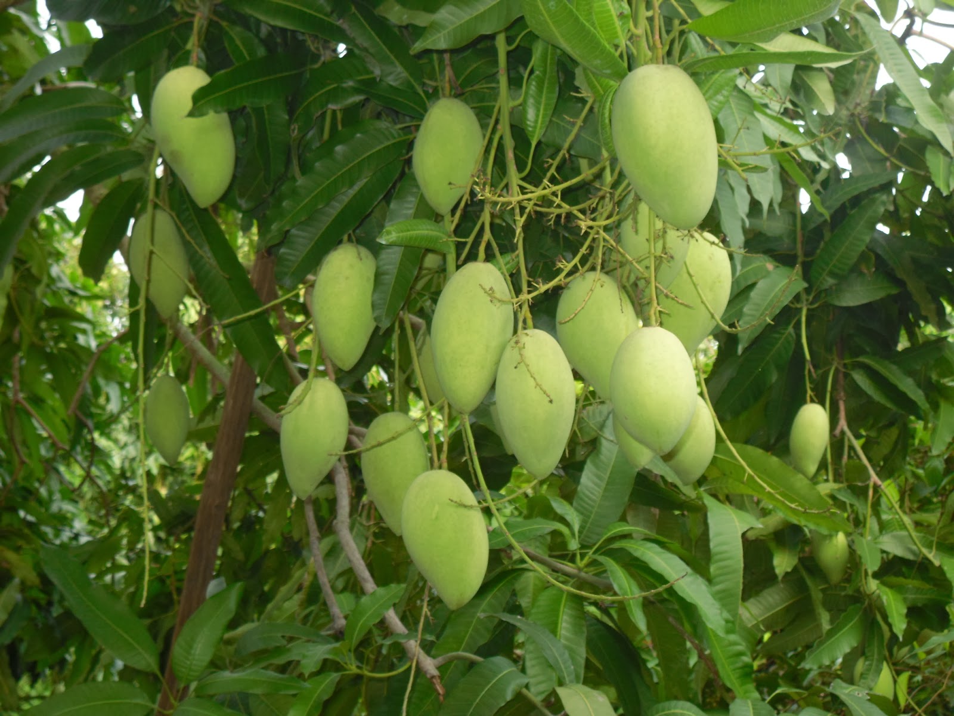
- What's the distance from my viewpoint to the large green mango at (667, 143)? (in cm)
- It's about 102.1 centimetres away.
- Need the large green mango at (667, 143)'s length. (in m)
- Looks like 0.122 metres.
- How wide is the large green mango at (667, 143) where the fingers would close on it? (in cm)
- Approximately 7.3 centimetres.
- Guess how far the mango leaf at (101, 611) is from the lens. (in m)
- 1.562 metres from the camera.
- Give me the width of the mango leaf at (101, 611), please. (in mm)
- The mango leaf at (101, 611): about 48 millimetres.
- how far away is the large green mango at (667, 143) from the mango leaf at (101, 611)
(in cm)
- I get 88.6 centimetres.
